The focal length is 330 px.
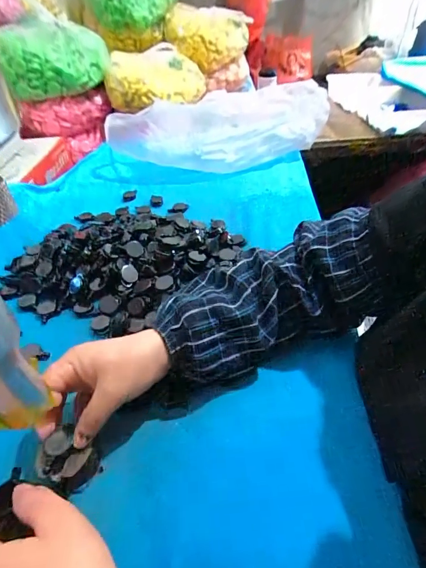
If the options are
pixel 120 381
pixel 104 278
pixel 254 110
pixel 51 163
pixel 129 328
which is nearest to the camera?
pixel 120 381

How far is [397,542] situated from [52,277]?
47.1 cm

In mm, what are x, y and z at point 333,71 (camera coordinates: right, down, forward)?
(606, -1059, 1703)

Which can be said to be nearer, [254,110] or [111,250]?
[111,250]

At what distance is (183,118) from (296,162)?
24.7 cm

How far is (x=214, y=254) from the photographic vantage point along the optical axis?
0.478m

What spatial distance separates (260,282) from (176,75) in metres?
0.872

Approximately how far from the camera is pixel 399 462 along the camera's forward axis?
10.18 inches

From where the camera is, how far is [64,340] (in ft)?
1.322

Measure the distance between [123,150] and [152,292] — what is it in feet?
1.449

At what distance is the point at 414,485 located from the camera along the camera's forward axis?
245 millimetres

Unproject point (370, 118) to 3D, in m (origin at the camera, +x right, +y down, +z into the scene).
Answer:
(0.593, -0.621, 1.267)

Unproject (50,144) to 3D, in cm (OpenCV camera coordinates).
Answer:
(-44.1, -37.5, 93.9)

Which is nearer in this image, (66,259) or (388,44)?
(66,259)

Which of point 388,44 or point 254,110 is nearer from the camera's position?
point 254,110

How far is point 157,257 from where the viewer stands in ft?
1.504

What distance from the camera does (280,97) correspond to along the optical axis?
682mm

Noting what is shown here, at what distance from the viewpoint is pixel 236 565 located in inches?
9.06

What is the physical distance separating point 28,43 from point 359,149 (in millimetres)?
1042

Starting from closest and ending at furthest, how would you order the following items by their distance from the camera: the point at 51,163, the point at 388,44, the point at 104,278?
the point at 104,278
the point at 51,163
the point at 388,44

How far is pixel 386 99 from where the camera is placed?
1.354 meters

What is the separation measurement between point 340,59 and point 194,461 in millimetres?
2022

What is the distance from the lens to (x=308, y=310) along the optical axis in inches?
12.73
